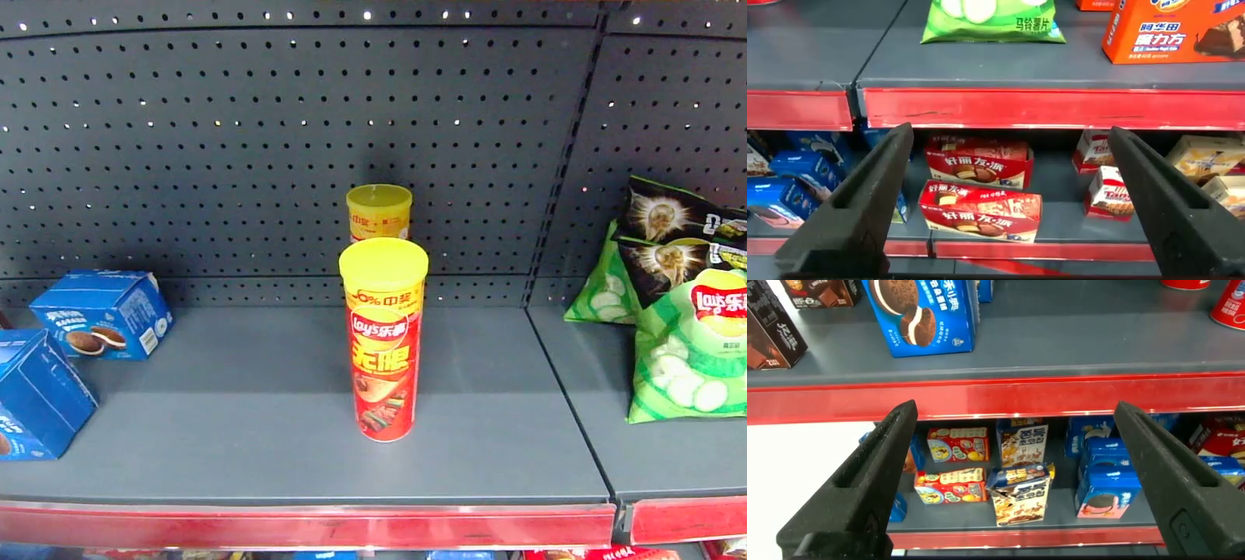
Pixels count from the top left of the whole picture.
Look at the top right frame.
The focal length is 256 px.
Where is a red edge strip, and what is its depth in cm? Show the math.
Pixel: (1050, 107)
Edges: (1053, 128), (1054, 88)
Size in the image = sqrt((1054 - 1053)^2 + (128 - 88)^2) = 40 px
Physical size: about 4.0 cm
Depth = focal length * physical size / size in the image = 256 * 4.0 / 40 = 25.6 cm
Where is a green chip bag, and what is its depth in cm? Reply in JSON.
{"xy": [988, 19], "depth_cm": 27.7}
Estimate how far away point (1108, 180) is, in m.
0.53
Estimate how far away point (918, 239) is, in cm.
58.5
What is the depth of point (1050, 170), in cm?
70.9
